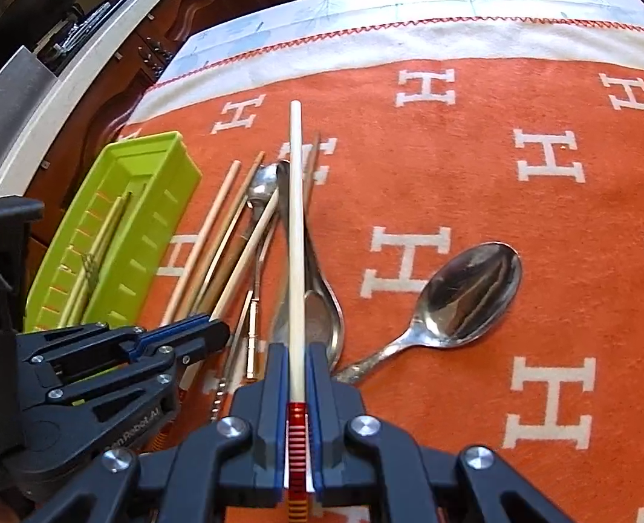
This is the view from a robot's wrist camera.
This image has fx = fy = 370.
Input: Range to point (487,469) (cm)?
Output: 6.4 cm
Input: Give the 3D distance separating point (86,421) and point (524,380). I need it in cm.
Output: 18.9 cm
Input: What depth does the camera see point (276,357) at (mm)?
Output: 109 mm
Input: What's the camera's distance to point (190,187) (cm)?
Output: 29.1 cm
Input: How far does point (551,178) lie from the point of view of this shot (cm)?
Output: 19.1 cm
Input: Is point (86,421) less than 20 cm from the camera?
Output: yes
